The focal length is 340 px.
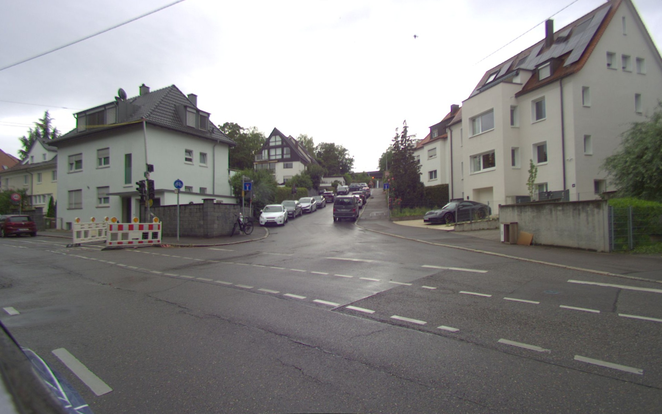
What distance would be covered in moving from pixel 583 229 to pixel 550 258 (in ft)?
9.56

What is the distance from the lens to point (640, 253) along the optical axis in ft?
31.8

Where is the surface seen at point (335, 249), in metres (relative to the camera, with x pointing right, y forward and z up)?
(0.37, 12.78, -1.57)

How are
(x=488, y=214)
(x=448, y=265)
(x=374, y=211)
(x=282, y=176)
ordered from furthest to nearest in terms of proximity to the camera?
(x=282, y=176) → (x=374, y=211) → (x=488, y=214) → (x=448, y=265)

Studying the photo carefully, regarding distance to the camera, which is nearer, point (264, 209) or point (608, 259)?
point (608, 259)

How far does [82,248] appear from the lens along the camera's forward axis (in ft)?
49.2

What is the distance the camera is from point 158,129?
25.3 meters

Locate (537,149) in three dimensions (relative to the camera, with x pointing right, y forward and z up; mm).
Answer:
(14938, 24255, 3841)

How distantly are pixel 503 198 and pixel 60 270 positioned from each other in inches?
1001

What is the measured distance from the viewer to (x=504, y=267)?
7984 millimetres

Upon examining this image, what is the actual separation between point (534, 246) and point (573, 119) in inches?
540

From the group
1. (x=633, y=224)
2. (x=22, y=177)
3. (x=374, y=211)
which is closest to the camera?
(x=633, y=224)

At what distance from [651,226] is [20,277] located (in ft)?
57.2

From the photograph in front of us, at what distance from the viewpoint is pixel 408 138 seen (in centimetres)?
3277

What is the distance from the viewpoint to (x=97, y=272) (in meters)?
8.99

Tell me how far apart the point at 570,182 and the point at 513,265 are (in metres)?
17.5

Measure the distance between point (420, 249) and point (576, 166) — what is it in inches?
626

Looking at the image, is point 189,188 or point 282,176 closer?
point 189,188

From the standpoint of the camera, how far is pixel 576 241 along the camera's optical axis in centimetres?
1101

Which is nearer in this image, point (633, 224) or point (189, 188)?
point (633, 224)

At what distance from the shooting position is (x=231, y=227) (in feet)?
60.5

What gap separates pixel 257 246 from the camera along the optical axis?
14.9 m

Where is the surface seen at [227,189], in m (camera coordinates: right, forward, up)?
(-8.91, 31.04, 1.46)
